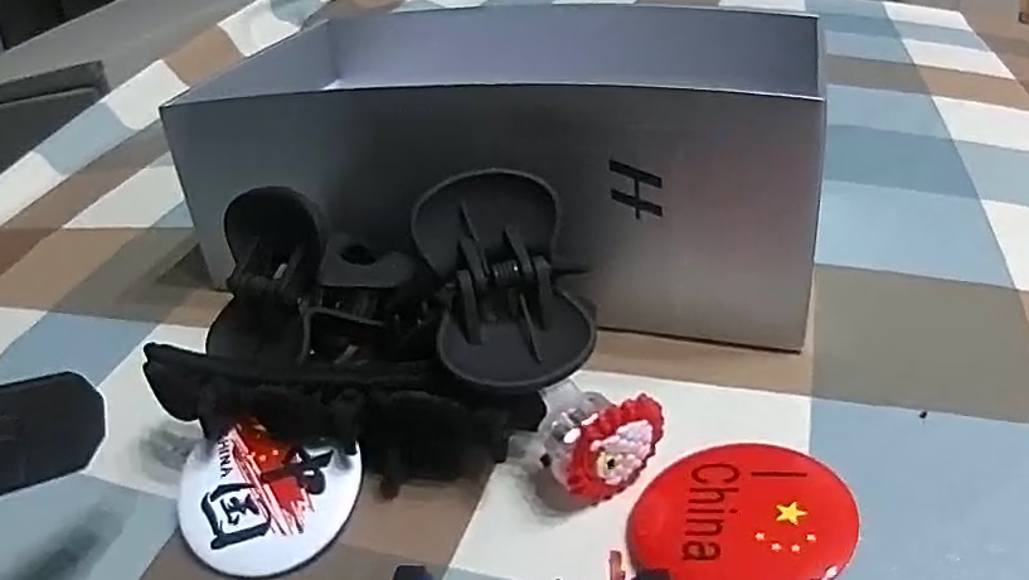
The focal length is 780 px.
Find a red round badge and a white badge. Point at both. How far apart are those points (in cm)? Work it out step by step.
Red round badge: pixel (750, 525), depth ≈ 13.6 cm
White badge: pixel (260, 507), depth ≈ 14.9 cm
Offset in the image plane ≈ 9.4 cm
Depth offset = 14.9 − 13.6 = 1.3 cm
Distance = √(offset in the image plane² + depth offset²) = √(9.4² + 1.3²) = 9.5 cm
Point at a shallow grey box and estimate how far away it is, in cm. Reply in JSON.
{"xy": [673, 126], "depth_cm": 15.6}
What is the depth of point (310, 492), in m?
0.15
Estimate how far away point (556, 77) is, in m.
0.25
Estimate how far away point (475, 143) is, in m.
0.17
